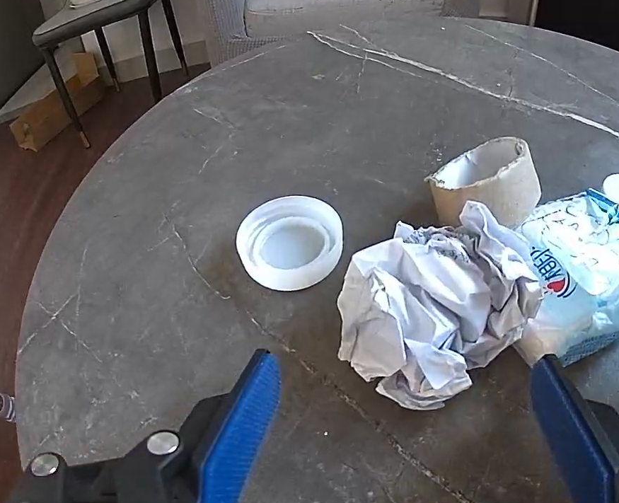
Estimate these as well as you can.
Is the camera more than 30 centimeters away from the blue-and-white plastic wrapper at (x=596, y=270)?
(1) Yes
(2) No
2
Is the camera more than 7 centimeters away from the large white lid at (x=290, y=252)?
(1) No
(2) Yes
2
Is the camera more than 160 centimeters away from the grey armchair at (x=347, y=6)?
(1) Yes
(2) No
2
Is the camera more than 5 centimeters away from the crumpled white paper ball at (x=435, y=301)?
(1) Yes
(2) No
1
Is the camera more than 6 centimeters away from the surface at (x=444, y=257)?
(1) Yes
(2) No
1
Is the camera more than 15 centimeters away from the surface at (x=576, y=49)?
(1) No
(2) Yes
2
What is the depth value of the surface at (x=413, y=421)?
(1) 1.5 centimeters
(2) 6.0 centimeters
(3) 12.0 centimeters
(4) 3.0 centimeters
3
